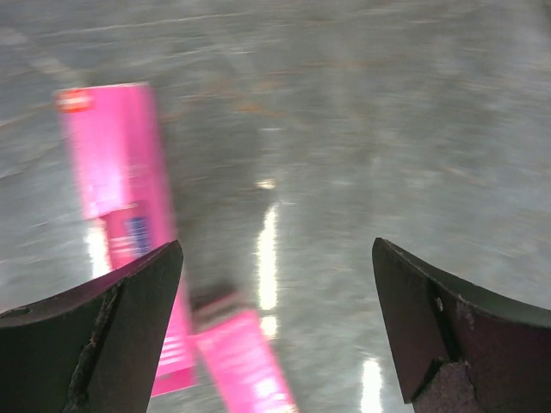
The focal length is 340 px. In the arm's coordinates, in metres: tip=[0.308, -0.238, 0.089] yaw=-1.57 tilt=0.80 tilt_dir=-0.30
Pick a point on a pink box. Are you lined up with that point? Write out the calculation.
Pink box: pixel (232, 344)
Spot straight below the gripper: (244, 221)
Offset right in the image ≈ -0.014 m
Offset up in the image ≈ -0.069 m
Image right, in the arm's axes = (cos(yaw), sin(yaw)) = (cos(-1.57), sin(-1.57)) = (0.001, -1.000)
Image up, in the arm's axes = (-sin(yaw), cos(yaw)) = (1.000, 0.001)
Move = offset right × image right + offset up × image up = -0.014 × (0.001, -1.000) + (-0.069) × (1.000, 0.001) = (-0.069, 0.014) m
Goal = tip + move = (0.308, -0.238) + (-0.069, 0.014) = (0.239, -0.224) m
Length of the move = √((-0.069)² + 0.014²) = 0.070 m
Lined up (within 0.02 m)? 0.070 ≥ 0.02, so no
